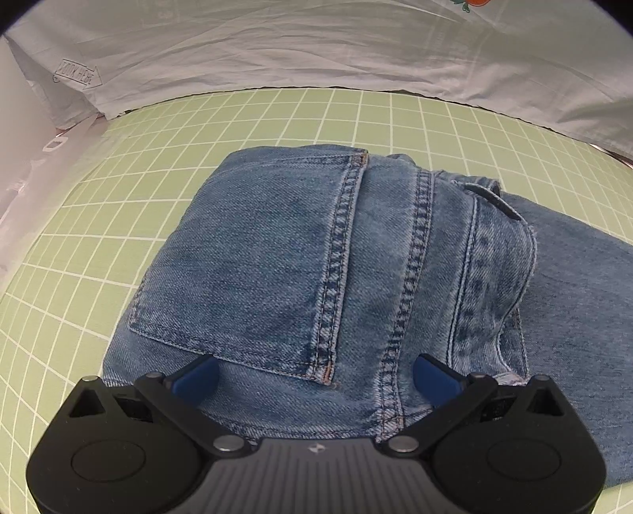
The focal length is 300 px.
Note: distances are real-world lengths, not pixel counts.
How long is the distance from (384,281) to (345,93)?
326mm

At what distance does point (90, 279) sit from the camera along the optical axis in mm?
215

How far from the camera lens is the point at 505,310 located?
0.131 metres

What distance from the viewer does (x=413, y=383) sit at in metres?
0.123

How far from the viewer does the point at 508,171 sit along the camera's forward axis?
0.811 ft

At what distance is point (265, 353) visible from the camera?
13.2 cm

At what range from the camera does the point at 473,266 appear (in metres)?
0.128

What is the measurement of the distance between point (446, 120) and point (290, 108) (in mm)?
194

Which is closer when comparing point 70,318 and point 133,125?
point 70,318

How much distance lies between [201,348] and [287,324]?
1.82 inches

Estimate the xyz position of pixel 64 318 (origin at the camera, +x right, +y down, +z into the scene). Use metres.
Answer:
(-0.232, 0.028, 0.197)

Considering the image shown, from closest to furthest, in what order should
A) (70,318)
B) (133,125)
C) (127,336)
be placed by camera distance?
1. (127,336)
2. (70,318)
3. (133,125)

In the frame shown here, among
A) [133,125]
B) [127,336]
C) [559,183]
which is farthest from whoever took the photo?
[133,125]

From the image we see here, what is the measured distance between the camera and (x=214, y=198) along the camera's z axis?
167mm

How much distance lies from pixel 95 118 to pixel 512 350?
0.769m

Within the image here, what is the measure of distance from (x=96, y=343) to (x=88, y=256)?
0.339ft

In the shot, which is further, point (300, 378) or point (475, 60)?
point (475, 60)

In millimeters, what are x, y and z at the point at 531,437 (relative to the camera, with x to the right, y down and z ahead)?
(53, 37, 51)

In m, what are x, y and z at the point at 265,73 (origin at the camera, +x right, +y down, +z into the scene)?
(-0.077, -0.326, 0.357)

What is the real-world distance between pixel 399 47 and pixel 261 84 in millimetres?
210

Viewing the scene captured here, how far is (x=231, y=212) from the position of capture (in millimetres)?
158

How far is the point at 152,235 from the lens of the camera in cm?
23.1

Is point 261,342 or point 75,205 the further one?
point 75,205
